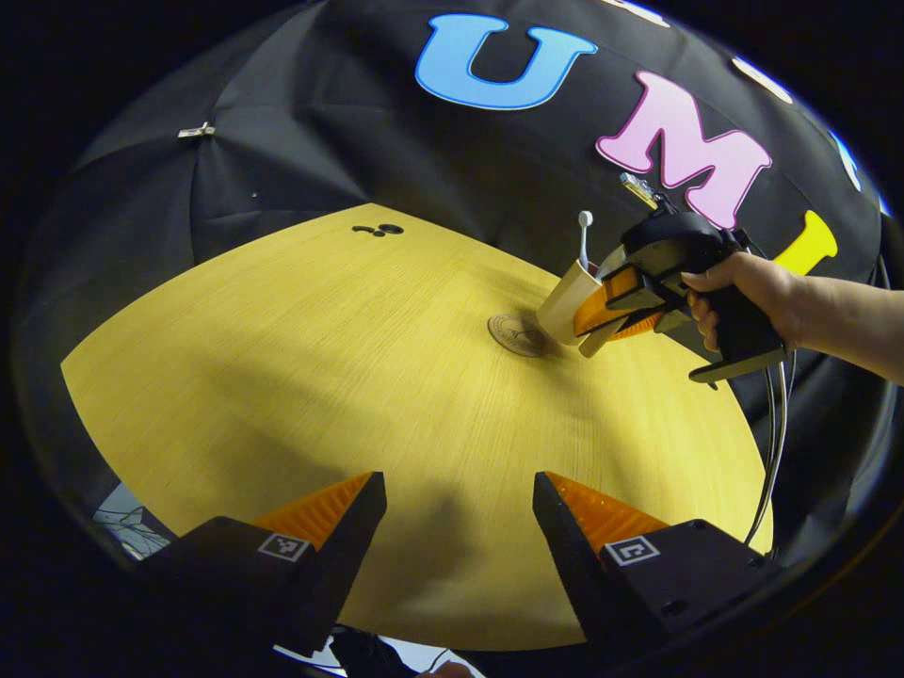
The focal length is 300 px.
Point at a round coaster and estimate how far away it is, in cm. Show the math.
Location: (517, 335)
Opposite edges: (488, 319), (544, 349)
Span in the image = sqrt((544 - 488)**2 + (349 - 319)**2) = 64 px
Actual span ~ 9.2 cm
Distance from the camera = focal length * actual span / span in the image = 300 * 9.2 / 64 = 43.1 cm
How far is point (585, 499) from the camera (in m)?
0.11
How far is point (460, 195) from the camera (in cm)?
58.4
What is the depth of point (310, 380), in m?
0.25
